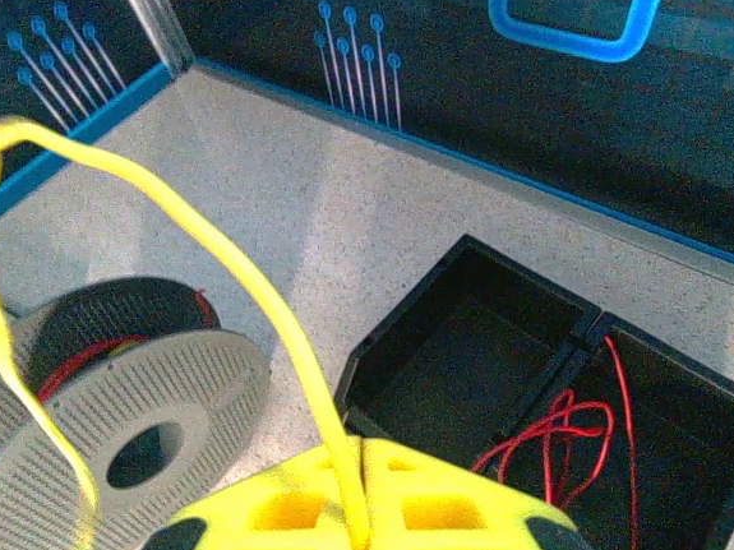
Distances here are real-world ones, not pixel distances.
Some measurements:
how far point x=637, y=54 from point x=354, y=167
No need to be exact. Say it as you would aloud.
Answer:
Thirty centimetres
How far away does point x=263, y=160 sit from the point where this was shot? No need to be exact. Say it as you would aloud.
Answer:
Sixty-two centimetres
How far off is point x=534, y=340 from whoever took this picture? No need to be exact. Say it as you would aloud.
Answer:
Forty-three centimetres
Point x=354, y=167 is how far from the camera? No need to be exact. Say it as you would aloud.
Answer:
Fifty-nine centimetres
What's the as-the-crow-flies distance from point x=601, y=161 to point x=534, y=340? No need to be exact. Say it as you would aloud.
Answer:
Nineteen centimetres
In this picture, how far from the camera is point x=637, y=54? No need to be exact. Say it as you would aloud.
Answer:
Thirty-nine centimetres
